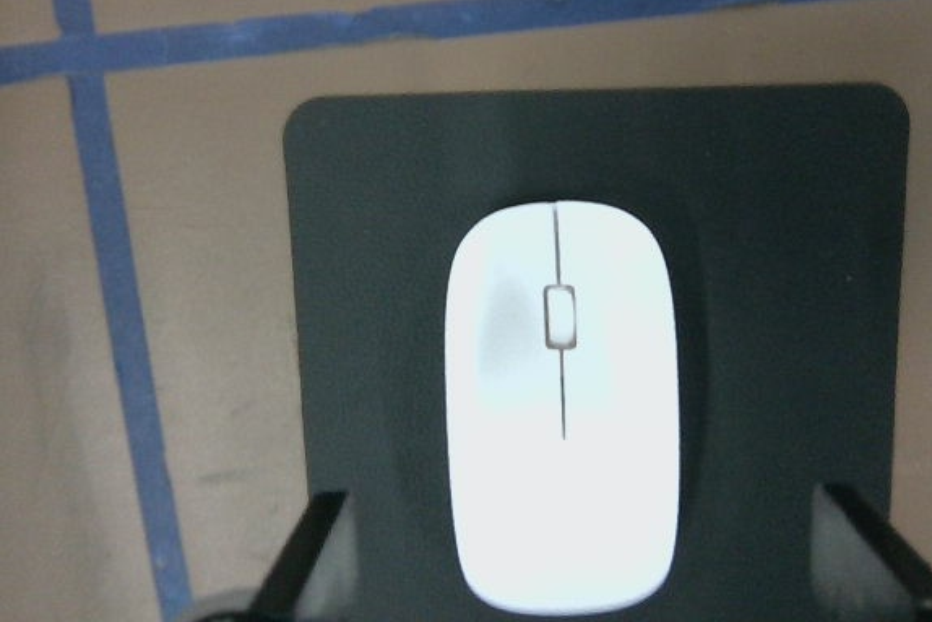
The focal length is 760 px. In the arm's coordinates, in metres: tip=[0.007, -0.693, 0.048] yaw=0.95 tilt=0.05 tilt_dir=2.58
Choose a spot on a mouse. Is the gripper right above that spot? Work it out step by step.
Mouse: pixel (560, 349)
Where the gripper would land: (569, 449)
Error right in the image ≈ -0.001 m
Error up in the image ≈ 0.026 m
Image right, in the arm's axes = (cos(yaw), sin(yaw)) = (cos(0.95), sin(0.95)) = (0.582, 0.813)
Image up, in the arm's axes = (-sin(yaw), cos(yaw)) = (-0.813, 0.582)
Move = error right × image right + error up × image up = -0.001 × (0.582, 0.813) + 0.026 × (-0.813, 0.582) = (-0.022, 0.014) m
Target = tip + move = (0.007, -0.693) + (-0.022, 0.014) = (-0.015, -0.679) m
Length of the move = √((-0.022)² + 0.014²) = 0.026 m
Lined up (within 0.02 m)? 0.026 ≥ 0.02, so no
